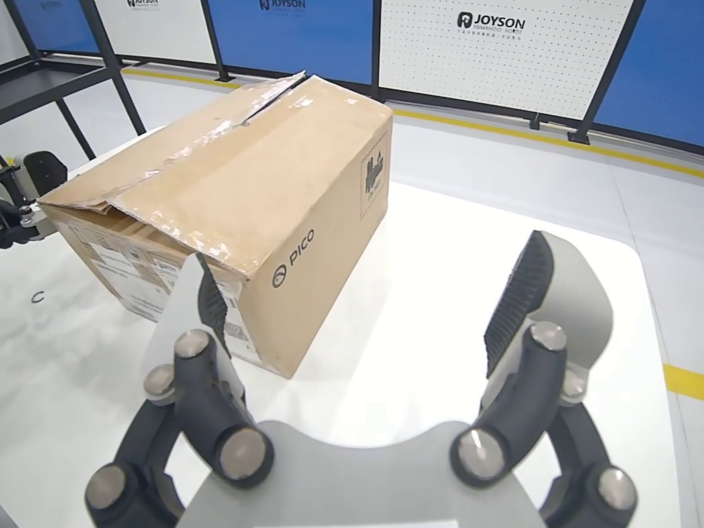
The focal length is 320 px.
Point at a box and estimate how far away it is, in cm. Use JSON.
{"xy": [273, 179], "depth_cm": 28.7}
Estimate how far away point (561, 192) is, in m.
1.72
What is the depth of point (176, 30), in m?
2.61
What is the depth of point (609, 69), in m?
1.93
